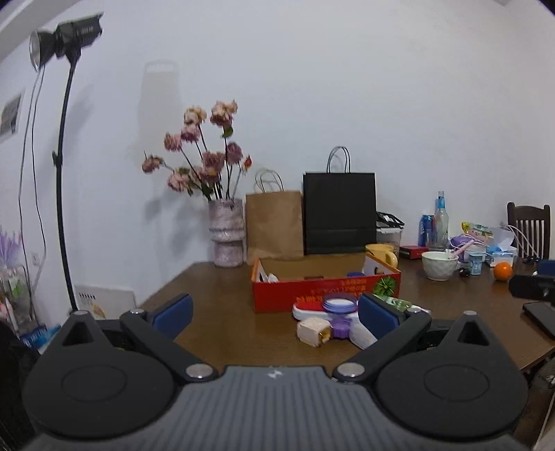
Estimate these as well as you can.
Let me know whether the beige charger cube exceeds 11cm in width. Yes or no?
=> no
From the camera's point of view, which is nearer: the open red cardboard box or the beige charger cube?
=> beige charger cube
